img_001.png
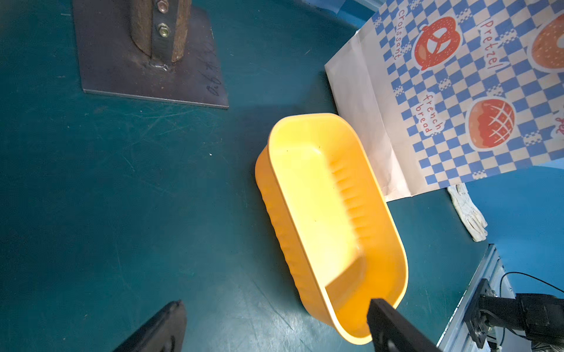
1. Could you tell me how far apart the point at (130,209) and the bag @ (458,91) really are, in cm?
39.2 centimetres
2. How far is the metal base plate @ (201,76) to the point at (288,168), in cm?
15.5 centimetres
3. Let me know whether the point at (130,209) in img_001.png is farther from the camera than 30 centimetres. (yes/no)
no
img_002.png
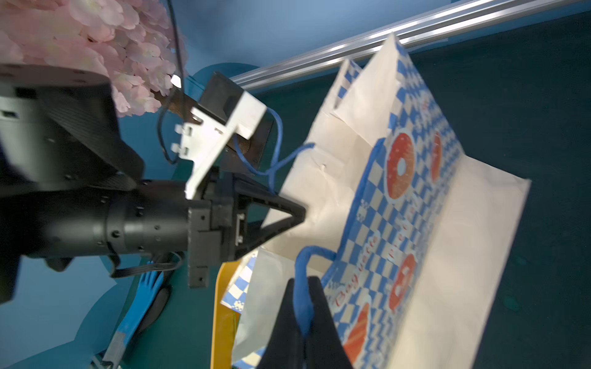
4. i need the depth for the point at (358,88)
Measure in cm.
19.5 centimetres
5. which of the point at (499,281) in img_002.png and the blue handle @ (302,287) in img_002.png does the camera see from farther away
the point at (499,281) in img_002.png
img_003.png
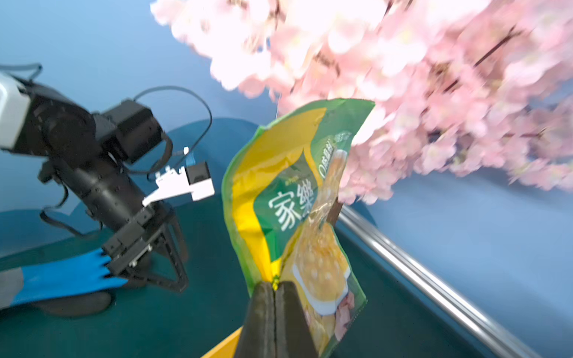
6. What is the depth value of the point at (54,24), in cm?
38.8 centimetres
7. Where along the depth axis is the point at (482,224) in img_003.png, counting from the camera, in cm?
50.1 centimetres
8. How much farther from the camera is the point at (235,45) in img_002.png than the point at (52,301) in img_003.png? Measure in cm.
12.1 centimetres
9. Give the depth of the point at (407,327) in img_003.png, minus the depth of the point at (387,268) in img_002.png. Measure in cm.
34.7 centimetres
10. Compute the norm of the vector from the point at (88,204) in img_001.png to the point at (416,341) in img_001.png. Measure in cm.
23.1 centimetres
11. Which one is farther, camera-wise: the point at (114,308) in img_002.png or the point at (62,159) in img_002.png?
the point at (114,308) in img_002.png
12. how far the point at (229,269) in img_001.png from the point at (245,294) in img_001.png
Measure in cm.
3.0 centimetres
